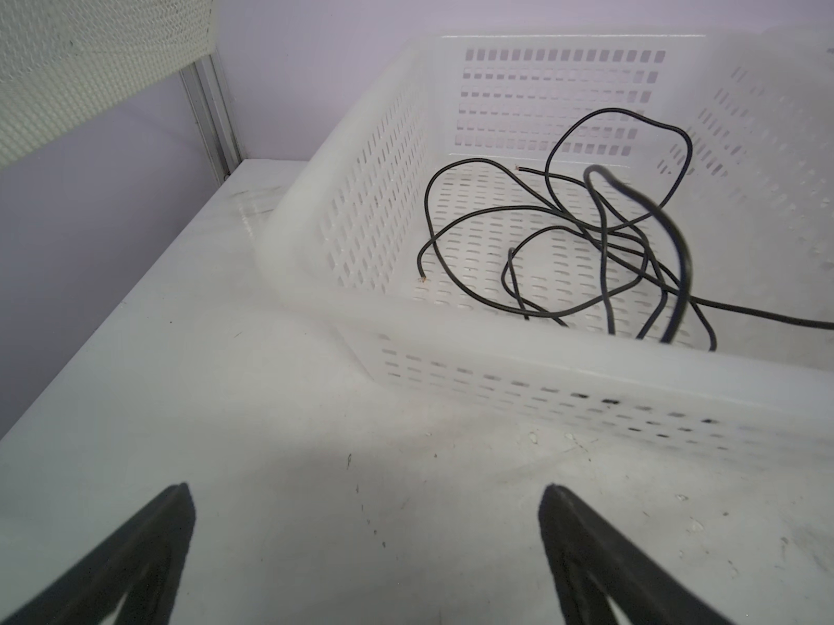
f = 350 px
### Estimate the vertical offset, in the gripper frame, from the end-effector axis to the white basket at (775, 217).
0.042 m up.

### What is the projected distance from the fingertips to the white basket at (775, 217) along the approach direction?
Approx. 0.132 m.

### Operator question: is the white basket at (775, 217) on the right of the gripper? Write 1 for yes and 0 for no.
1

